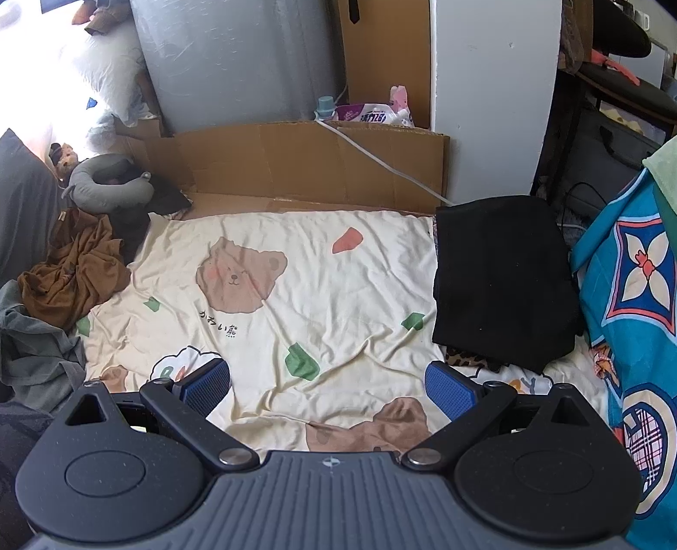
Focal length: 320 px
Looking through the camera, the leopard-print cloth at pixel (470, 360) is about 46.9 centimeters away.
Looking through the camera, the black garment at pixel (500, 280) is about 47.2 centimeters away.
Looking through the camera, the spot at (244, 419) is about 44.0 centimeters away.
